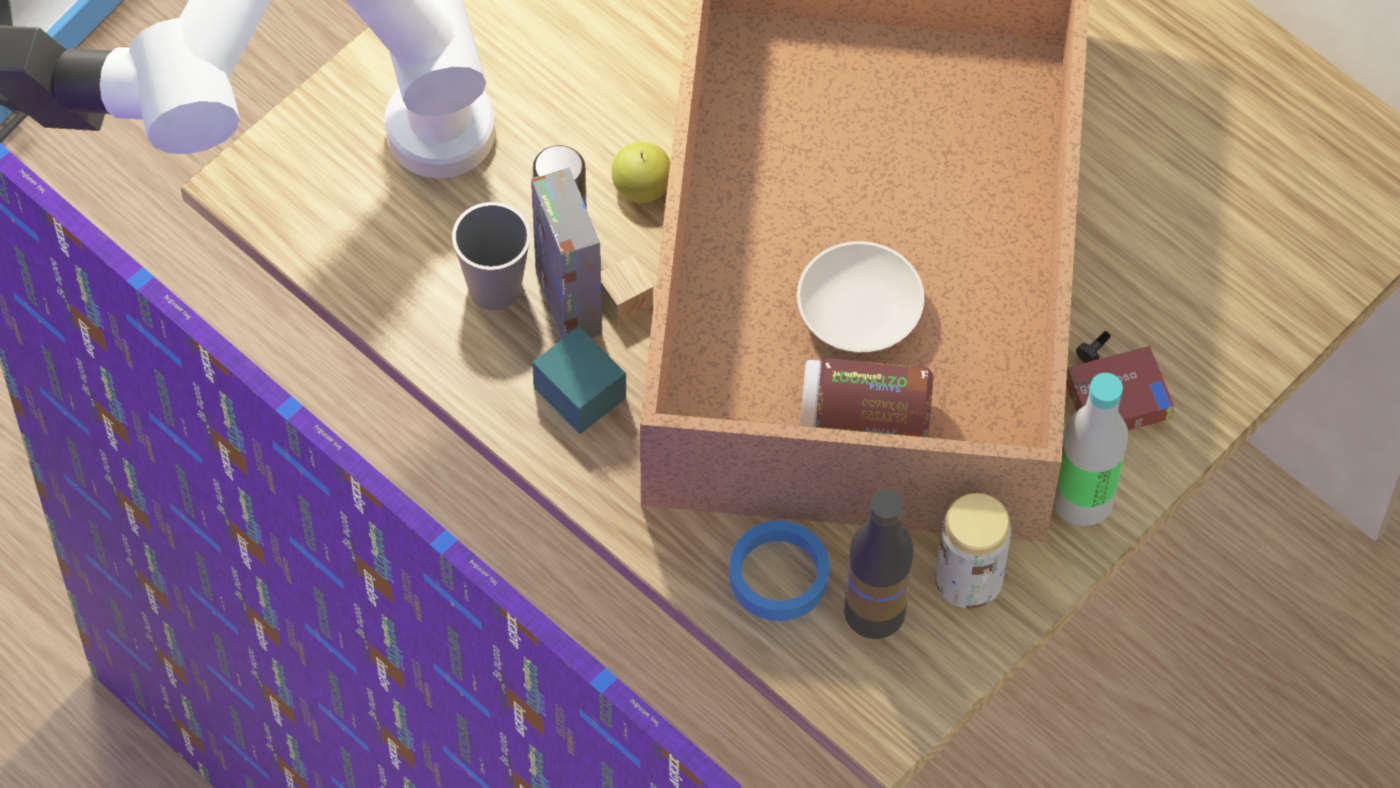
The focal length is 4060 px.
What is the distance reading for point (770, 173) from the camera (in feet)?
13.718

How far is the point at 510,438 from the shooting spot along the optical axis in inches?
158.85

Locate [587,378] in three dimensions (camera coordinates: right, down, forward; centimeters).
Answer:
(-11.1, -1.5, 400.6)

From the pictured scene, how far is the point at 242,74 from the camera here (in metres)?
5.209

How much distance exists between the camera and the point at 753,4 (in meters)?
4.259

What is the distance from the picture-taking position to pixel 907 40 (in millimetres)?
4261

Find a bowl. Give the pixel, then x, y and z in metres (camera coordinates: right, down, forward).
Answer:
(860, 297), at (0.162, -0.098, 4.108)

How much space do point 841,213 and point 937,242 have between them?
0.338 ft

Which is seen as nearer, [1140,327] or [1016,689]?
[1140,327]

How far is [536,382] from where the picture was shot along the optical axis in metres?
4.043

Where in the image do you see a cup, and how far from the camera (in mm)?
(492, 253), 4110 mm

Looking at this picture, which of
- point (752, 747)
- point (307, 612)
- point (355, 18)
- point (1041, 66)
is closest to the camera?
point (307, 612)

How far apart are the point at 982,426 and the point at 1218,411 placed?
0.238 meters

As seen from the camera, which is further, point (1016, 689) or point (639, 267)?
point (1016, 689)

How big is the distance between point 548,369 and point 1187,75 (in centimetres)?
76.6

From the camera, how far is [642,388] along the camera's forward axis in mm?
4063

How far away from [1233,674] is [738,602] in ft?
3.487

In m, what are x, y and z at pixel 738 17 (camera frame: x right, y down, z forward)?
(0.040, -0.396, 4.272)

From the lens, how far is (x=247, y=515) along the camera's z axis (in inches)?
151.71
